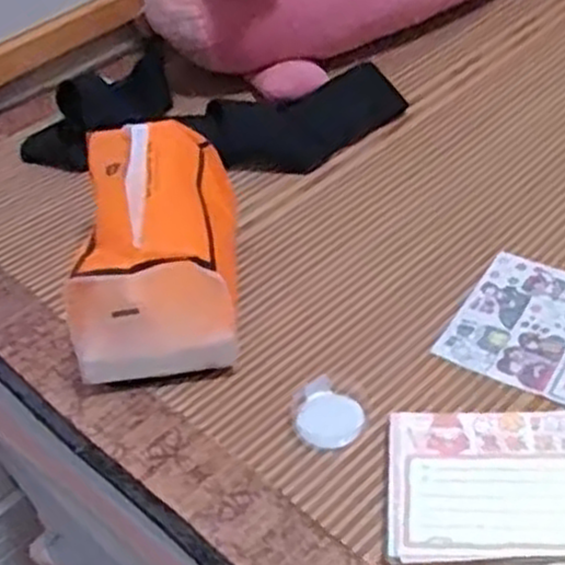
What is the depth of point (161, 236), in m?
0.438
